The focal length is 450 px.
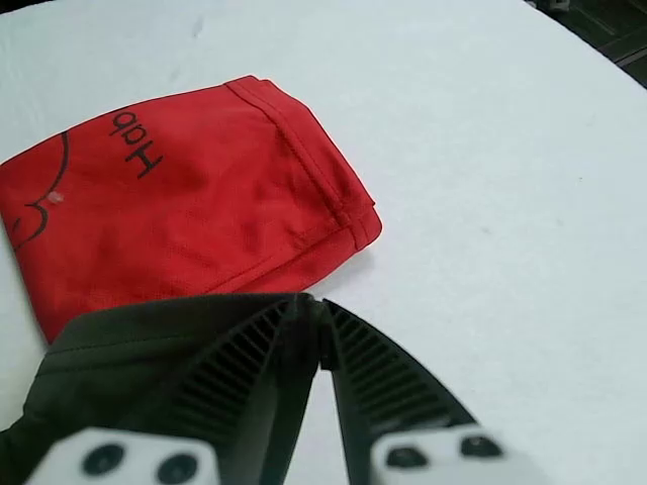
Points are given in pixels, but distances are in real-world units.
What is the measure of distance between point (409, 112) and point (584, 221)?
5.03 inches

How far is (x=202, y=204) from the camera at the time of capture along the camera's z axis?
0.225m

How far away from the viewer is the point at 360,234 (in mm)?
233

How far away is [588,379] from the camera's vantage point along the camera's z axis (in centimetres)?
22.5

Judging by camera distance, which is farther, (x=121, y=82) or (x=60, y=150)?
(x=121, y=82)

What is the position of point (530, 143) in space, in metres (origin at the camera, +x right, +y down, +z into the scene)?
(0.128, -0.065, 0.299)

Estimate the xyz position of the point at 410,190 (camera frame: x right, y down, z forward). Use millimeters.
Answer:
(47, -32, 275)

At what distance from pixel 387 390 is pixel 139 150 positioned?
7.91 inches

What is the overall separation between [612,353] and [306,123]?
0.197 metres

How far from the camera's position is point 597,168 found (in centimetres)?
29.2

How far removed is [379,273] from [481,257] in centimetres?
5.9

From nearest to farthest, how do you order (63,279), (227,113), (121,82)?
(63,279) → (227,113) → (121,82)

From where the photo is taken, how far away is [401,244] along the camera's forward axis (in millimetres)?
256

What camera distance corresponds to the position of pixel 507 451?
2.96 inches

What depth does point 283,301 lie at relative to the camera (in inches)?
5.18

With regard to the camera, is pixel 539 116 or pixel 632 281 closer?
pixel 632 281

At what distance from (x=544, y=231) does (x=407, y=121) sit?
110 millimetres

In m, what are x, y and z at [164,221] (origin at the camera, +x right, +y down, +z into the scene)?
(-0.082, -0.010, 0.221)

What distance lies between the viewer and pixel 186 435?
0.082 meters

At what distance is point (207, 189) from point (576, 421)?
20.9 cm

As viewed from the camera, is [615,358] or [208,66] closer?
[615,358]

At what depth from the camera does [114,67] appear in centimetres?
30.6

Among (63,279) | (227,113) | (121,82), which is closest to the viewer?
(63,279)
